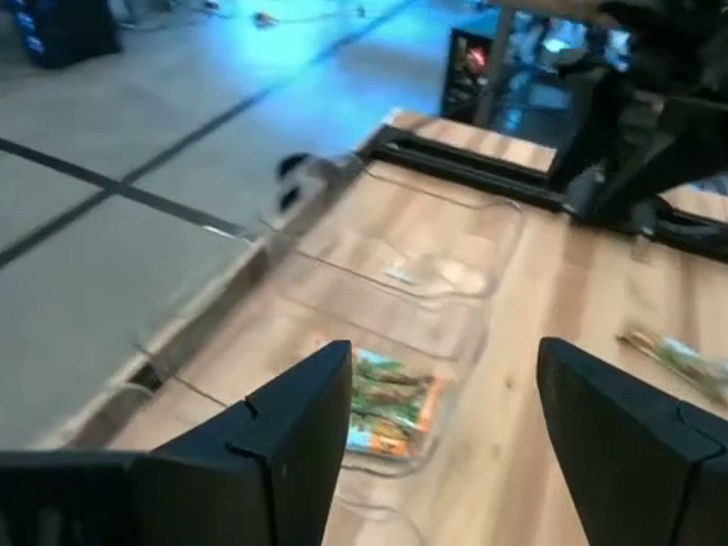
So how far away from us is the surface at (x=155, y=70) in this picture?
327.2 cm.
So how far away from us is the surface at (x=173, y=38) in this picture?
373.6 cm.
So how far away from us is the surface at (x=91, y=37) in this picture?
330.1 cm.
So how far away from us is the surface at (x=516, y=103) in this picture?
293.3 cm.
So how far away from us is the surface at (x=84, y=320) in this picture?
167.2 cm.
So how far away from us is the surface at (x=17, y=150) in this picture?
247.3 cm.
